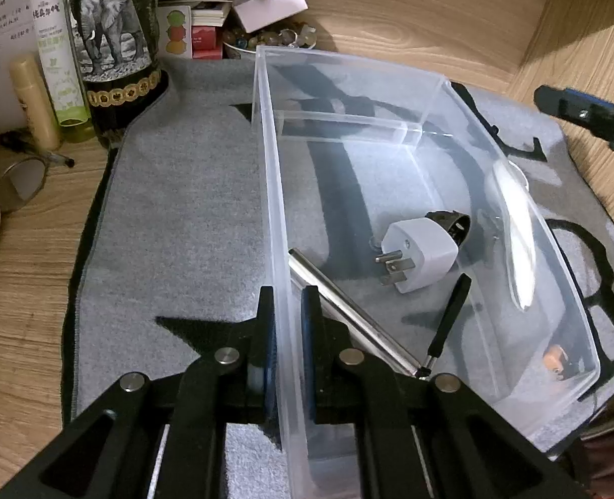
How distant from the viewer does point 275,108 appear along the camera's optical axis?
0.222 m

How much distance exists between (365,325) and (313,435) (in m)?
0.063

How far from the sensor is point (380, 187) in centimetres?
23.4

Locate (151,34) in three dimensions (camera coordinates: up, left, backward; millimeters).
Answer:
(154, 113, -164)

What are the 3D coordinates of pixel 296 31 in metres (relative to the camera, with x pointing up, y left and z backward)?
(0.239, 0.009, -0.280)

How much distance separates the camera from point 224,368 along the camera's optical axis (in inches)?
2.96

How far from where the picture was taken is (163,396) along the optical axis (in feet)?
0.221

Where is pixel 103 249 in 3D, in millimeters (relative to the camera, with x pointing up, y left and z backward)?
(-3, 129, -167)

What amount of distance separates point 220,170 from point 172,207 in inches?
1.81

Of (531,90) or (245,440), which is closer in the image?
(245,440)

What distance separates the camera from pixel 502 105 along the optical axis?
0.364 m

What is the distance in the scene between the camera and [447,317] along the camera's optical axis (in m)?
0.178

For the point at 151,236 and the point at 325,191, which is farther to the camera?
the point at 325,191

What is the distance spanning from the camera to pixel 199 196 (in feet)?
0.657

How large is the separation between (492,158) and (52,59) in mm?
350

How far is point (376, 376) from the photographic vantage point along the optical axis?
0.242 ft

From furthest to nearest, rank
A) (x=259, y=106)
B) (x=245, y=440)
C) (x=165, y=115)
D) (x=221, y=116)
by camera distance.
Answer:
(x=221, y=116), (x=165, y=115), (x=259, y=106), (x=245, y=440)

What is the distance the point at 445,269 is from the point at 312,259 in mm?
81

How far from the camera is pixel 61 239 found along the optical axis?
0.171 meters

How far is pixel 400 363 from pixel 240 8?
330 millimetres

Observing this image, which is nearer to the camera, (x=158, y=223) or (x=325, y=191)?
(x=158, y=223)

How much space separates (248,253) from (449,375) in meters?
0.138

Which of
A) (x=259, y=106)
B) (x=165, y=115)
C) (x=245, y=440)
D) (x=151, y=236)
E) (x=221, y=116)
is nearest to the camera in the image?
(x=245, y=440)
